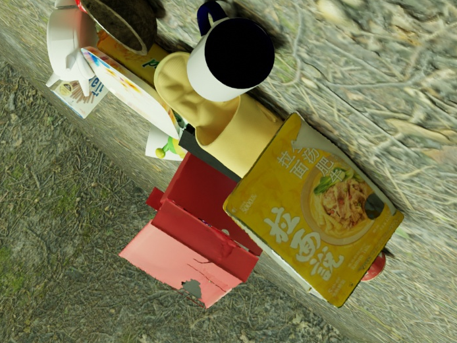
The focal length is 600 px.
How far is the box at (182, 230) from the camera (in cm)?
113.0
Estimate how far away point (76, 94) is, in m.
1.129
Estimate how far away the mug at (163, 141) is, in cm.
136.0
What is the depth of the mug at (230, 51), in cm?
69.0
